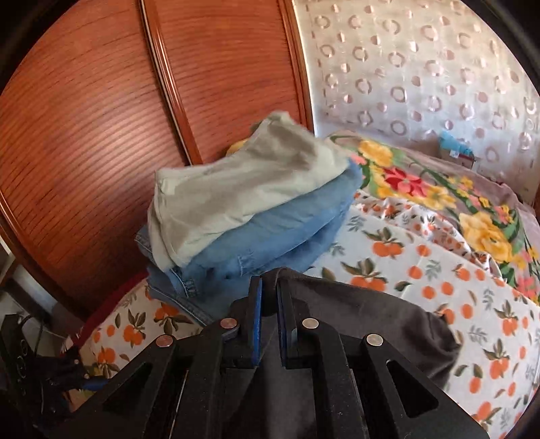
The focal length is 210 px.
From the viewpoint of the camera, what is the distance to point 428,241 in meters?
0.239

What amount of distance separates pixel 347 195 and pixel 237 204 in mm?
132

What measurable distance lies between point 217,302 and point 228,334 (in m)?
0.128

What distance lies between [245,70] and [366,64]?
1.266 metres

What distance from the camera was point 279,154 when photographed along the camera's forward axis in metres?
0.222

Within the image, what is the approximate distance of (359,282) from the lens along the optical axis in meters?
0.228

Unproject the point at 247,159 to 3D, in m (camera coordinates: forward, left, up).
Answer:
(0.230, 0.025, 0.081)

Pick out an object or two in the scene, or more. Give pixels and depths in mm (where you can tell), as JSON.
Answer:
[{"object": "pants", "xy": [365, 311]}, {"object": "floral blanket", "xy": [439, 203], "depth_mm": 624}]

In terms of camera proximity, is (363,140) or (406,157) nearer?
(406,157)

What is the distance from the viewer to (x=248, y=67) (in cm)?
66.1

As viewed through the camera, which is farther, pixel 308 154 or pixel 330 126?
pixel 330 126

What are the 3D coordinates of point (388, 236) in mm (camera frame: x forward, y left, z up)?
(264, -172, -9)

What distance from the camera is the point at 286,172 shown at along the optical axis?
192 mm

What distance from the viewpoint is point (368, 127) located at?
5.174ft

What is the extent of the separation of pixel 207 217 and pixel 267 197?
0.175 ft

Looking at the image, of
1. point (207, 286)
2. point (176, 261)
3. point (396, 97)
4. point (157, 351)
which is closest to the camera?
point (157, 351)

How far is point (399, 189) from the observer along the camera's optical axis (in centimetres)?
72.5

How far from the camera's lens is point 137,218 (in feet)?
2.061
